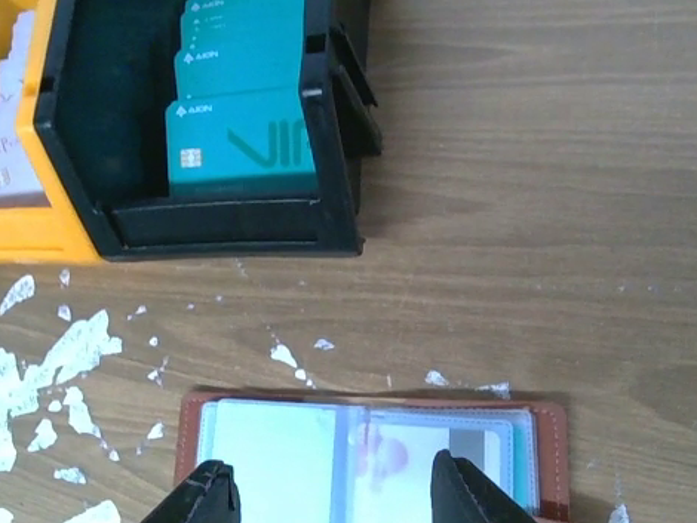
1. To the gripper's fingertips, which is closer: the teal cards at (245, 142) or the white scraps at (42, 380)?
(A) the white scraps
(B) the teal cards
(B) the teal cards
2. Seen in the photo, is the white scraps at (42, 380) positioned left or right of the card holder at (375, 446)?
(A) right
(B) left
(B) left
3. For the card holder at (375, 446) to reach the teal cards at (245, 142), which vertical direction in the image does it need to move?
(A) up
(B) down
(A) up
